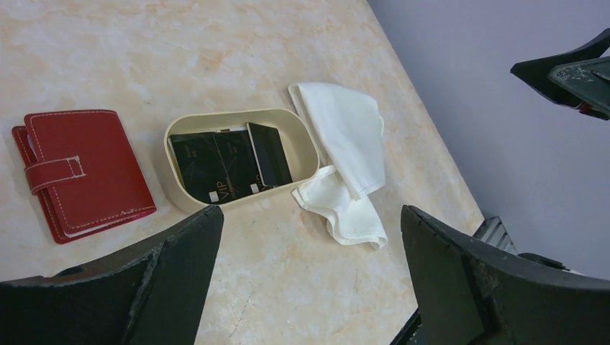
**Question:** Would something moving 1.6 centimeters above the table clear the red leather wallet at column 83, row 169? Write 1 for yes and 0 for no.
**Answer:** 0

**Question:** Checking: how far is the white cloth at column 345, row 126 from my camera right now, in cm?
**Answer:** 50

